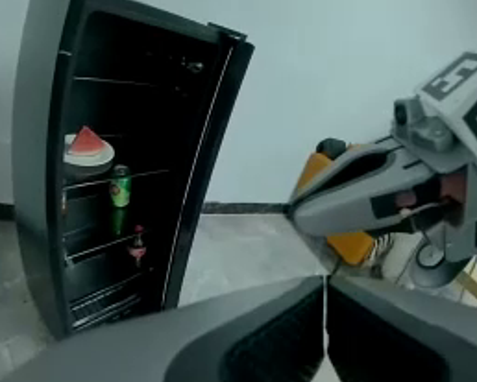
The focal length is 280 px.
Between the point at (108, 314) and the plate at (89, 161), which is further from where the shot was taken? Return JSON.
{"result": "point at (108, 314)"}
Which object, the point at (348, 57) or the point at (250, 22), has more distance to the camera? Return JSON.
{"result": "point at (348, 57)"}
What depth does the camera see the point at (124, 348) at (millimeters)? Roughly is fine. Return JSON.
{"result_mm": 71}
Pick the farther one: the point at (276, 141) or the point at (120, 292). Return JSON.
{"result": "point at (276, 141)"}
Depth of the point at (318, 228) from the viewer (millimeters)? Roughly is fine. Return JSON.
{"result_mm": 196}
